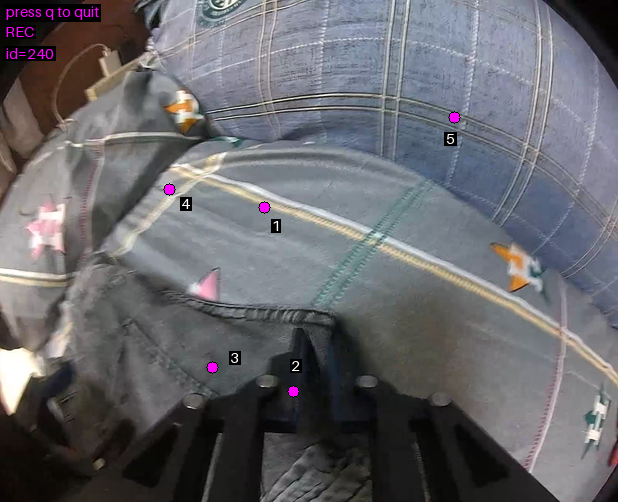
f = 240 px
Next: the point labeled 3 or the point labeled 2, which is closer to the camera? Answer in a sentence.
I'd say the point labeled 2.
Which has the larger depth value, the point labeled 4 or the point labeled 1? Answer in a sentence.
The point labeled 4 is farther.
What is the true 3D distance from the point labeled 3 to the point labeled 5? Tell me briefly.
roughly 28.7 cm
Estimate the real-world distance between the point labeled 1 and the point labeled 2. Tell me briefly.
About 16.9 cm apart.
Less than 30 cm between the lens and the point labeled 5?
Yes.
